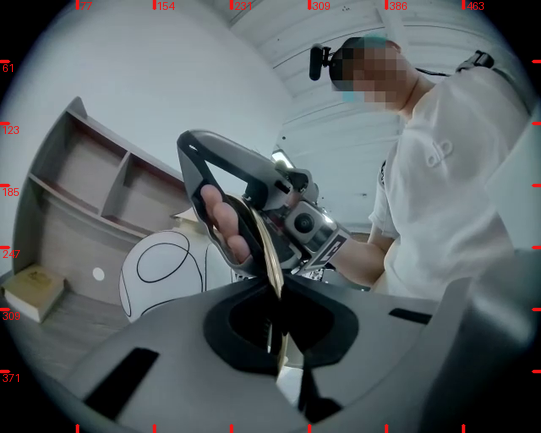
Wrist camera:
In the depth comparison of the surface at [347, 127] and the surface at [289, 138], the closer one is the surface at [347, 127].
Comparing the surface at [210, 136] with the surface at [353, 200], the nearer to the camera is the surface at [210, 136].
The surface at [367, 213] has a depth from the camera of 2.98 meters.
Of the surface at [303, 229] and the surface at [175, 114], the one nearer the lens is the surface at [303, 229].
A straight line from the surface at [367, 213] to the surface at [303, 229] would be 3.83 meters long.
